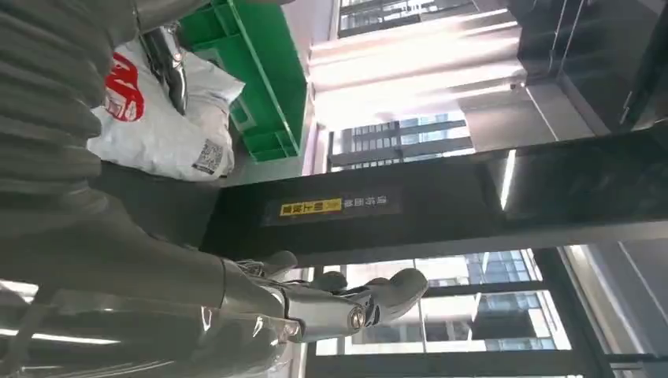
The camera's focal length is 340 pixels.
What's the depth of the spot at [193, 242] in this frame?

47.5 centimetres

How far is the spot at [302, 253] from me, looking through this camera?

43.7 centimetres

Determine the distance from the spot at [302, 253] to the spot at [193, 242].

16.1 centimetres

